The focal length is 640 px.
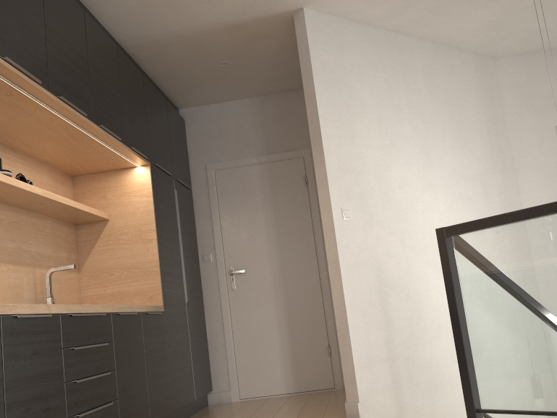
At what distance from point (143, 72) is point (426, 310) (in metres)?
2.81

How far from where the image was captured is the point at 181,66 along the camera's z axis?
16.6 ft

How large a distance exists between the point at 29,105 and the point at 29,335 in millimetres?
1237

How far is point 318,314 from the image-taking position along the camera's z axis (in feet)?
18.4

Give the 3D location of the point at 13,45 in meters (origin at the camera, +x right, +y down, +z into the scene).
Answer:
(-1.18, -0.73, 2.87)

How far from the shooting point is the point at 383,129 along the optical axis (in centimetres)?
459

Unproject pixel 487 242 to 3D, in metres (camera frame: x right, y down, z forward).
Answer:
(0.99, 0.16, 3.02)

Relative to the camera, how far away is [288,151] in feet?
19.2

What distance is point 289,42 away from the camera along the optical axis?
486 cm

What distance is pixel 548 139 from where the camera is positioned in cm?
558

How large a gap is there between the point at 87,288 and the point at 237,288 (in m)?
1.50

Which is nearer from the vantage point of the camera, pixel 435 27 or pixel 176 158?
pixel 435 27

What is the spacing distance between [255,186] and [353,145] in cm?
165

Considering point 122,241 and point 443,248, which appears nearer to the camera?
point 443,248

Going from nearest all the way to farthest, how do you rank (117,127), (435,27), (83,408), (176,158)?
(83,408) → (117,127) → (435,27) → (176,158)

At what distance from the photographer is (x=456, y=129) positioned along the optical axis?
515 cm

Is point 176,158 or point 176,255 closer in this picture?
point 176,255

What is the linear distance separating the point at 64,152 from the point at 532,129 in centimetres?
391

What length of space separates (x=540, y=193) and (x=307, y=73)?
8.27ft

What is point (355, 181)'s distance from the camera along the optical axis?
14.1ft

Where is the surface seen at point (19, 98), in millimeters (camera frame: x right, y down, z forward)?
(-1275, -542, 3156)

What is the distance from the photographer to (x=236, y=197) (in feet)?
19.2

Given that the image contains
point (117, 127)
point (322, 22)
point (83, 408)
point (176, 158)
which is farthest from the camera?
point (176, 158)
